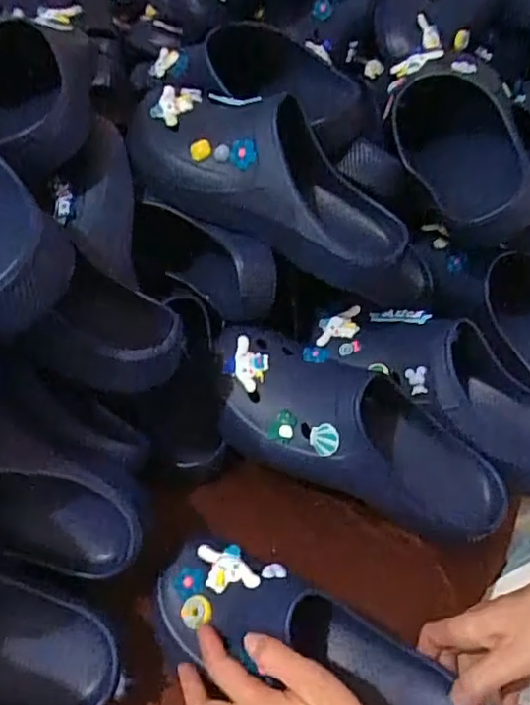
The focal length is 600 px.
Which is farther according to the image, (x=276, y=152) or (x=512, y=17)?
(x=512, y=17)

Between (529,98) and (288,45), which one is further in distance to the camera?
(529,98)

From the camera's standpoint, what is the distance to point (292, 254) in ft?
1.83

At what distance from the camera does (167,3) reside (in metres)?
0.94

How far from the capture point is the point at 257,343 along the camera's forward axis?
57.0 cm

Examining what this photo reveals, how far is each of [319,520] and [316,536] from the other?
0.64 inches

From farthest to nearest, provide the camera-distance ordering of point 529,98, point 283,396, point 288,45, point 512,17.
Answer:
point 529,98, point 512,17, point 288,45, point 283,396

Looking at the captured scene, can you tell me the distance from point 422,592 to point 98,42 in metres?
0.86

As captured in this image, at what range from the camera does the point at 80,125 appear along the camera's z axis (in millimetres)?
579

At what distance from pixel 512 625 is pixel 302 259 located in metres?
0.34

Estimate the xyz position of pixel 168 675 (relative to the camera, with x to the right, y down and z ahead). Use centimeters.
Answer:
(-7.9, 26.6, 48.2)

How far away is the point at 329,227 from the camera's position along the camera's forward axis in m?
0.56

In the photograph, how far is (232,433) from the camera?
22.37 inches

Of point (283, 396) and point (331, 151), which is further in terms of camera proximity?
point (331, 151)

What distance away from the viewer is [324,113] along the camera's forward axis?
0.60 m

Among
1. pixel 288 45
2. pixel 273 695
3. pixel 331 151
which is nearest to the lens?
pixel 273 695

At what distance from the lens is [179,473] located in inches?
22.62

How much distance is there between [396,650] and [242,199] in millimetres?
399

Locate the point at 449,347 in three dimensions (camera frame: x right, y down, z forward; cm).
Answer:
(17.6, -0.5, 57.3)

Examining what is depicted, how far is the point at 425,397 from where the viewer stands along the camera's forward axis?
575mm

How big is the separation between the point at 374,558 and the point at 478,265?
329 millimetres

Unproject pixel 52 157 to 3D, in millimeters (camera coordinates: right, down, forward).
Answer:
(-194, -178, 550)

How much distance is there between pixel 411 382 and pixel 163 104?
364mm
